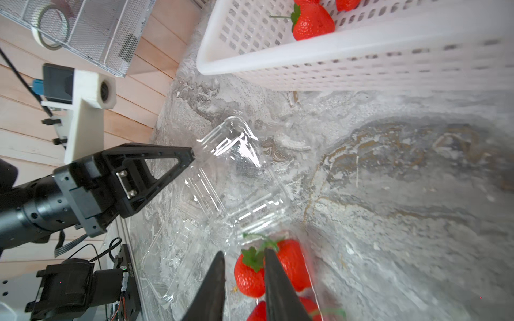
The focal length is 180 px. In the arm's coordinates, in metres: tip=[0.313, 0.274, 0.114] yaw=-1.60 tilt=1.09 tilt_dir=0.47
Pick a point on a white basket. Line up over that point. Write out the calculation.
White basket: pixel (436, 45)
Going straight down, the gripper lands at: (323, 255)
Offset right in the image ≈ 0.100 m
Offset up in the image ≈ 0.086 m
Image right, in the arm's axes = (cos(yaw), sin(yaw)) = (cos(-1.60), sin(-1.60)) = (-0.029, -1.000)
Image up, in the arm's axes = (-sin(yaw), cos(yaw)) = (1.000, -0.029)
Move = offset right × image right + offset up × image up = 0.100 × (-0.029, -1.000) + 0.086 × (1.000, -0.029) = (0.083, -0.102) m
New position = tip + move = (0.313, 0.274) + (0.083, -0.102) = (0.396, 0.172) m
Distance to move = √(0.083² + (-0.102)²) = 0.132 m
Lined up before the move (within 0.02 m)? 0.132 ≥ 0.02, so no
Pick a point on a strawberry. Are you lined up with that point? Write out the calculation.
Strawberry: pixel (250, 276)
Going straight down, the gripper lands at: (323, 255)
Offset right in the image ≈ -0.052 m
Offset up in the image ≈ -0.017 m
Image right, in the arm's axes = (cos(yaw), sin(yaw)) = (cos(-1.60), sin(-1.60)) = (-0.029, -1.000)
Image up, in the arm's axes = (-sin(yaw), cos(yaw)) = (1.000, -0.029)
Move = offset right × image right + offset up × image up = -0.052 × (-0.029, -1.000) + (-0.017) × (1.000, -0.029) = (-0.015, 0.052) m
New position = tip + move = (0.313, 0.274) + (-0.015, 0.052) = (0.298, 0.326) m
Distance to move = √((-0.015)² + 0.052²) = 0.054 m
Lined up (within 0.02 m)? 0.054 ≥ 0.02, so no
